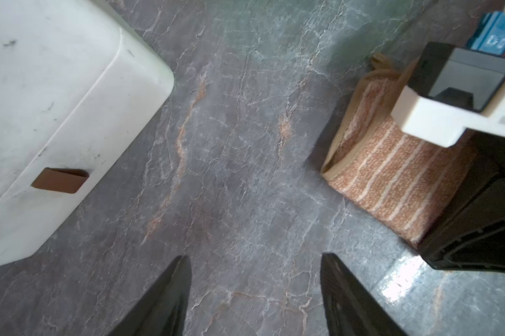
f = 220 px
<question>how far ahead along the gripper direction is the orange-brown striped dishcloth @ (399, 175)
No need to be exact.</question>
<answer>0.08 meters</answer>
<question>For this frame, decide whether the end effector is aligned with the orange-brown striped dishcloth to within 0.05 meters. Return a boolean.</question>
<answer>False</answer>
